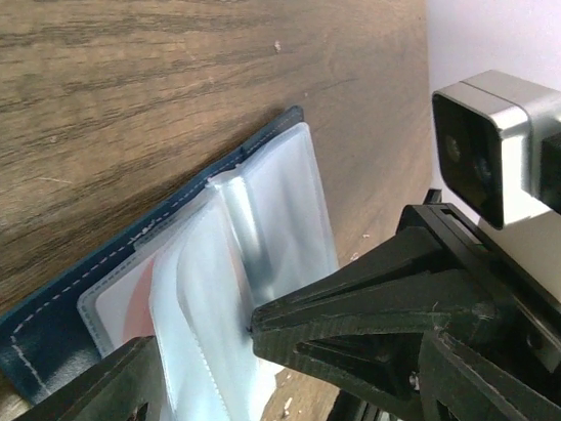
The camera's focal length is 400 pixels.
Q1. Okay, the surface at 322,47 versus the surface at 553,66: which one's closer to the camera?
A1. The surface at 322,47

Q2. which is deeper the surface at 172,372 or the surface at 424,411
A2. The surface at 172,372

Q3. Next, the distance between the surface at 456,65 and the surface at 424,411. [centimeters] Round it.
A3. 60cm

Q4. How far back from the lens is the surface at 450,298, in centimeters? Round it.
A4. 13cm

